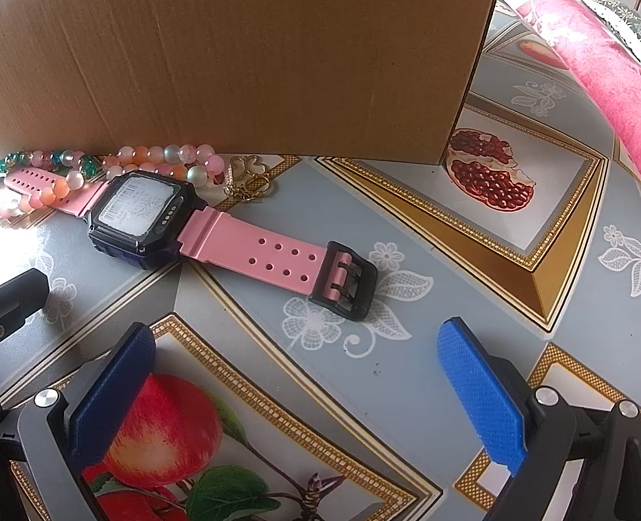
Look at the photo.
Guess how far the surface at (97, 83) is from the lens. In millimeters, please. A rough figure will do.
134
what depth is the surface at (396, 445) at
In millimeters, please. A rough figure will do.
114
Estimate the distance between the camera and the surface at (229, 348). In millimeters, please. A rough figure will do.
131
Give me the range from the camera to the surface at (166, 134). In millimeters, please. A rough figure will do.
169
